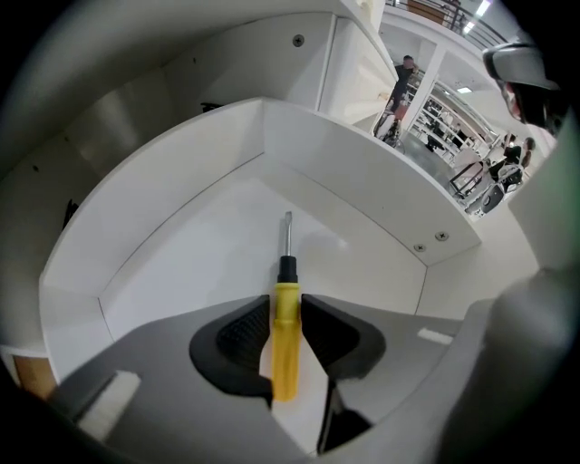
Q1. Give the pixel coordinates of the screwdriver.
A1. [285, 336]

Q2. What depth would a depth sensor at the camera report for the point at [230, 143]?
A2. 5.5 inches

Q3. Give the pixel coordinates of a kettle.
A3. Not found

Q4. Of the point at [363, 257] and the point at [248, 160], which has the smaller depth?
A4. The point at [363, 257]

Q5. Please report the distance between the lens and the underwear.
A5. Not in frame

